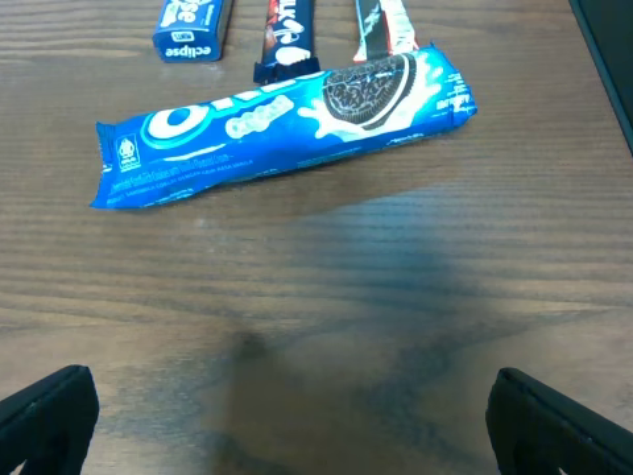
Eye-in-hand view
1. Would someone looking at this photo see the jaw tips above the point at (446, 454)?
yes
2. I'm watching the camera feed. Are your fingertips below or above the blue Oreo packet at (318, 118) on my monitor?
below
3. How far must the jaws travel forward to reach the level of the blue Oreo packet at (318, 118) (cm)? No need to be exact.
about 13 centimetres
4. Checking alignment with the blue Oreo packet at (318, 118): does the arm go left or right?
right
